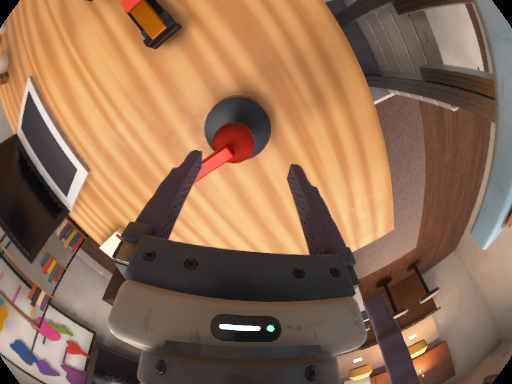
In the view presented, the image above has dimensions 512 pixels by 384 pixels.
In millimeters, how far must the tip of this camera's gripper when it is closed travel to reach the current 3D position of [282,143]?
144

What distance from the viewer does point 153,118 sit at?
0.839 ft

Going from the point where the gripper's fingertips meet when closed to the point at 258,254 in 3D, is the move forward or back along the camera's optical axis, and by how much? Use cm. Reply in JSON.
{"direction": "back", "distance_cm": 10.3}

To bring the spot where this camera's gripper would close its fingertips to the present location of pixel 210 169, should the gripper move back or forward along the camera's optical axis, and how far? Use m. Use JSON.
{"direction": "forward", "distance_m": 0.026}

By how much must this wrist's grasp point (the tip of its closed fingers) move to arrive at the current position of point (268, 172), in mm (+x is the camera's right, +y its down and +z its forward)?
(31, -9, 153)

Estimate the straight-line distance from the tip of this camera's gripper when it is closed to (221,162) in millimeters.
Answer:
35

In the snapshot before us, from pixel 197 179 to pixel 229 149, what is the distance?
0.169ft

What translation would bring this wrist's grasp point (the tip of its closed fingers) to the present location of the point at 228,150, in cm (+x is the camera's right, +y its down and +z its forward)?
(-1.9, -1.7, 1.4)

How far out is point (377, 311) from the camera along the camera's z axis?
3.76 inches

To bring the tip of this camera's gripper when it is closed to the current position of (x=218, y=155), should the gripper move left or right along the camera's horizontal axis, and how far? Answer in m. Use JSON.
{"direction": "left", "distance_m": 0.029}

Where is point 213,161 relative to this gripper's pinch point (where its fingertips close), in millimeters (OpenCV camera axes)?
(-35, -7, 20)

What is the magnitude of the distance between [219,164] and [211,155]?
13mm

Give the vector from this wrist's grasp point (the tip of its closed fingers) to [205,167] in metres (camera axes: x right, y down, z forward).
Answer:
(-0.045, -0.001, 0.024)

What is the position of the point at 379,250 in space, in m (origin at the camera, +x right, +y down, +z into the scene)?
(1.431, 0.678, 1.714)

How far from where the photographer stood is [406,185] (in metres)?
1.212

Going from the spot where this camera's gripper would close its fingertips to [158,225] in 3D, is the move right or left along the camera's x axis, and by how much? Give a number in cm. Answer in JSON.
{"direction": "left", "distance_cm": 3.7}

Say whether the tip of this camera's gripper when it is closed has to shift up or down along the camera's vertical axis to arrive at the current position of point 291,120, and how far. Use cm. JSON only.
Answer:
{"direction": "up", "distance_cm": 8.7}

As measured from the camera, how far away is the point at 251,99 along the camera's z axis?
23.0 centimetres

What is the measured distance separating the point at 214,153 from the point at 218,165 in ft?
0.045

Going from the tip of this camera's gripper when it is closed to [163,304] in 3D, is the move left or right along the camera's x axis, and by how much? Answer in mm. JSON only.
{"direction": "left", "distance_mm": 17}
